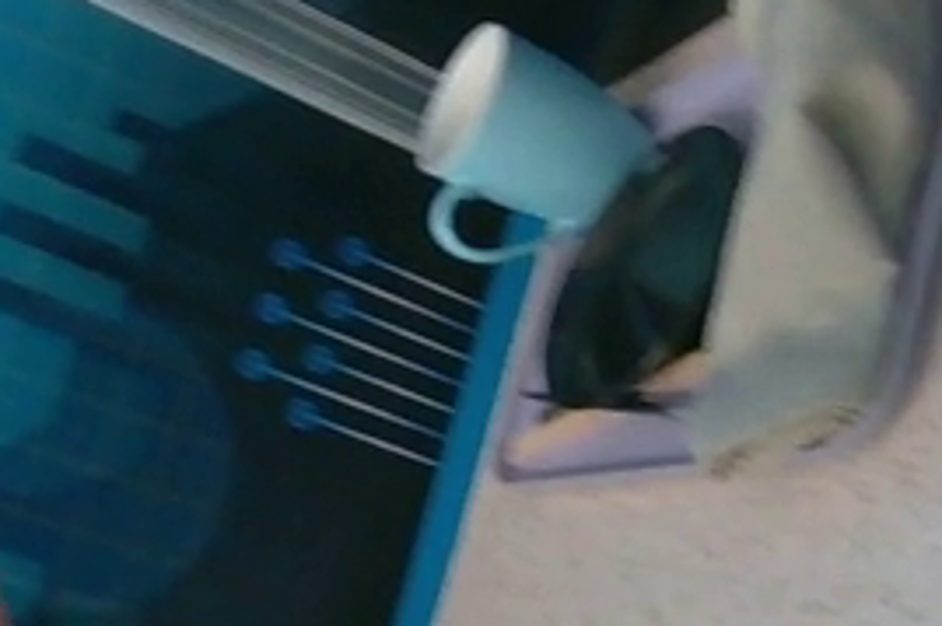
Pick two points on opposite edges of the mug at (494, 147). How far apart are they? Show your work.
Actual span ~ 11.1 cm
Edges: (431, 100), (591, 220)
Apparent span = sqrt((591 - 431)**2 + (220 - 100)**2) = 200 px
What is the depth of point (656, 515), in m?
0.62
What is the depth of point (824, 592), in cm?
49.9
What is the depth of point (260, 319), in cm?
84.3
